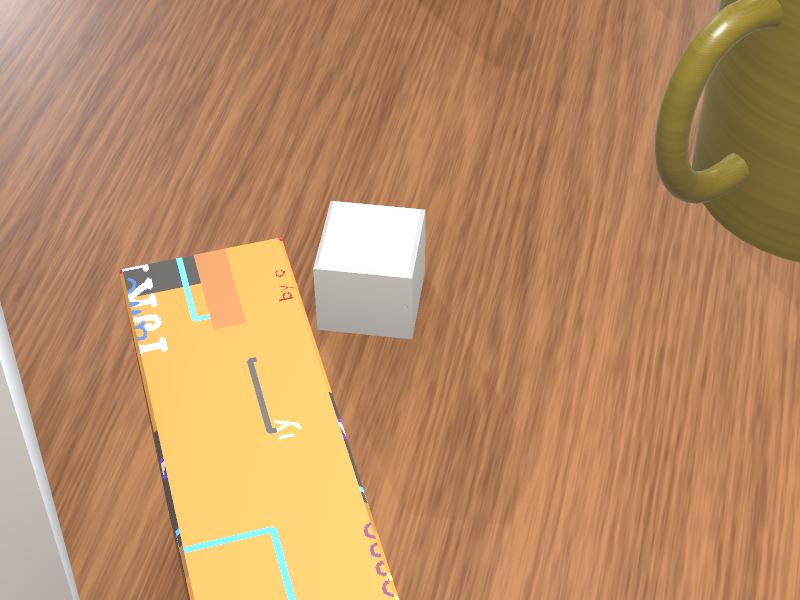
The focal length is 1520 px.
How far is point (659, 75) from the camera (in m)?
0.55
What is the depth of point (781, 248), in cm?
48.6
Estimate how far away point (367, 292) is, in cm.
45.2
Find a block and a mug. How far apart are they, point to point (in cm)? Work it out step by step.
Block: at (370, 269), depth ≈ 44.6 cm
Mug: at (739, 123), depth ≈ 46.9 cm
Difference in the image plane ≈ 12.2 cm
Depth difference = 46.9 − 44.6 = 2.3 cm
Straight-line distance = √(difference in the image plane² + depth difference²) = √(12.2² + 2.3²) = 12.4 cm
